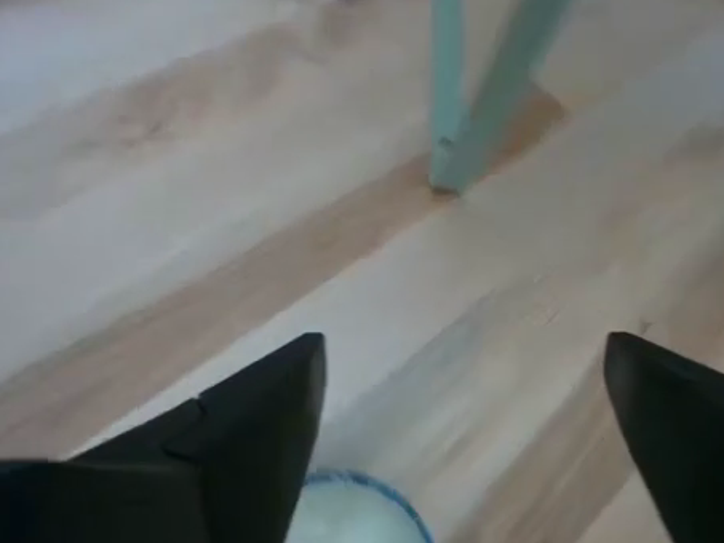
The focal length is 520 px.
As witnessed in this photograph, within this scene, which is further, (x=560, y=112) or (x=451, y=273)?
(x=560, y=112)

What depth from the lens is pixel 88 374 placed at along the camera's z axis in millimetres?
201

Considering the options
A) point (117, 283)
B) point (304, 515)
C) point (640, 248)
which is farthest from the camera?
point (640, 248)

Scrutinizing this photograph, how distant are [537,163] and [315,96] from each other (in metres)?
0.121

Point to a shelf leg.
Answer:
[453,122]

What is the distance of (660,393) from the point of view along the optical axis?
8.0 cm

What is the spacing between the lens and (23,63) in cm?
25.6

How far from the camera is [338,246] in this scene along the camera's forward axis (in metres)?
0.234

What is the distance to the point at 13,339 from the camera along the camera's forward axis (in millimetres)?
204

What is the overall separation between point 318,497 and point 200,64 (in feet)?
0.688

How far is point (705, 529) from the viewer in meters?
0.070

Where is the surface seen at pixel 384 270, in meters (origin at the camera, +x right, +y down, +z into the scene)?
(0.010, 0.000, 0.232)

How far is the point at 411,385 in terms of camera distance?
211mm

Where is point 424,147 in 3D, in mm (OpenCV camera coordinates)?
(32, -63, 261)

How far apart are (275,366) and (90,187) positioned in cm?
18.3

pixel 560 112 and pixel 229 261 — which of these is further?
pixel 560 112

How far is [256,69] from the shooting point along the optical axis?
269mm

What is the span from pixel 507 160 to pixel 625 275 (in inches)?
3.32
